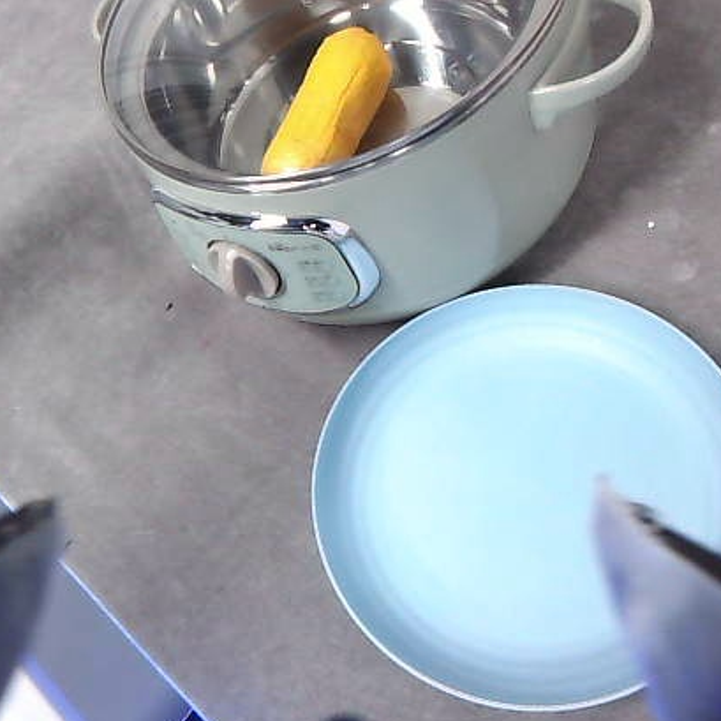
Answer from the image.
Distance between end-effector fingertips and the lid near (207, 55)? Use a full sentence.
The straight-line distance between the gripper tips and the lid near (207, 55) is 0.399m.
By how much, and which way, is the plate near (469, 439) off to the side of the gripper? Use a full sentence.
The left/right displacement of the plate near (469, 439) relative to the tool tip is 0.069m right.
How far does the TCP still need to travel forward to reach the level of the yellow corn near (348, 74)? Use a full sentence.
To be level with the yellow corn near (348, 74), the gripper must still advance 0.340m.
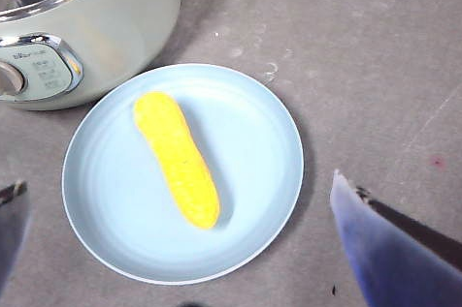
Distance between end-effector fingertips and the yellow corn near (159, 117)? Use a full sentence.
The straight-line distance between the gripper tips and the yellow corn near (159, 117) is 0.236m.
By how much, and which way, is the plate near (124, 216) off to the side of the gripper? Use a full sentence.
The left/right displacement of the plate near (124, 216) relative to the tool tip is 0.049m left.
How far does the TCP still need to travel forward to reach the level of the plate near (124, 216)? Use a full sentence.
To be level with the plate near (124, 216), the gripper must still advance 0.188m.
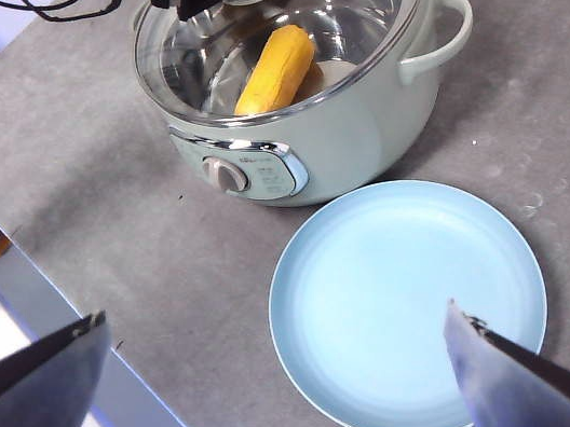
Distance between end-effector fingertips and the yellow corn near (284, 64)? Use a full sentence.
The straight-line distance between the gripper tips and the yellow corn near (284, 64) is 0.338m.
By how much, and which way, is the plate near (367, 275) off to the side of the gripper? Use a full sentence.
The left/right displacement of the plate near (367, 275) relative to the tool tip is 0.071m right.
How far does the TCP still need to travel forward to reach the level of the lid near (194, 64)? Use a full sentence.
To be level with the lid near (194, 64), the gripper must still advance 0.374m.
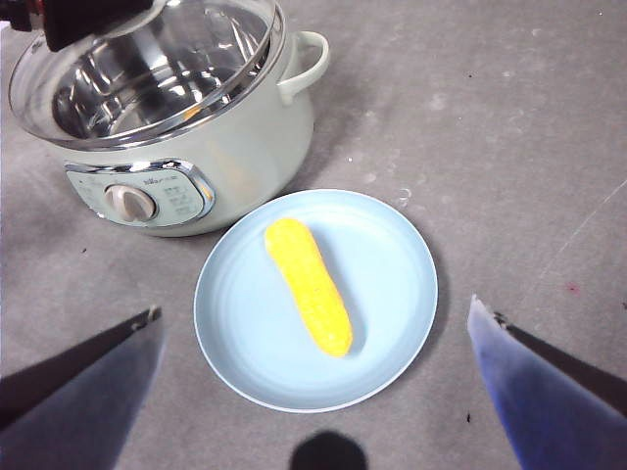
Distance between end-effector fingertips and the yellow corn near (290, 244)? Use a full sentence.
The straight-line distance between the gripper tips and the yellow corn near (290, 244) is 0.237m.
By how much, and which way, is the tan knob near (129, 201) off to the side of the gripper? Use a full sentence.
The left/right displacement of the tan knob near (129, 201) relative to the tool tip is 0.154m left.
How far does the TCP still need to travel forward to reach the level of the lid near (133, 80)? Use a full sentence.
To be level with the lid near (133, 80), the gripper must still advance 0.390m.
